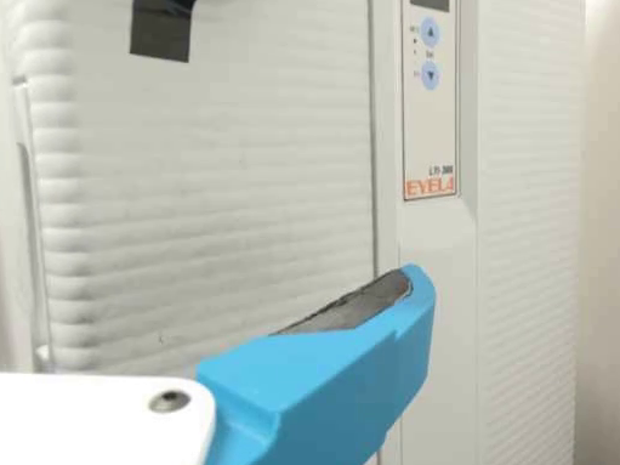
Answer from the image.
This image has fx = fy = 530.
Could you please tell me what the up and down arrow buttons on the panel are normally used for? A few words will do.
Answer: Raising or lowering a setting
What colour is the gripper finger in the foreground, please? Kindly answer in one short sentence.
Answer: The gripper finger is bright blue.
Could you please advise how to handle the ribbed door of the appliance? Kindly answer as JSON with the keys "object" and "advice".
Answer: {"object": "ribbed door", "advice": "Move it slowly and gently, keep its path clear, and avoid bumping the control panel."}
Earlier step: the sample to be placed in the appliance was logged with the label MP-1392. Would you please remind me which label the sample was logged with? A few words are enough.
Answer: Label MP-1392
At what distance from the camera does the control panel @ (432, 77) appear (inches)?
Answer: 7.7 inches
Measure the ribbed door @ (252, 173) to the control panel @ (432, 77), straight line. (in inches)
Answer: 3.3 inches
Point (589, 463) and point (376, 131): distance (inches)?
Answer: 11.0 inches
As seen in the photo, which lies farther from the camera: point (589, 463) or the ribbed door @ (252, 173)?
Answer: point (589, 463)
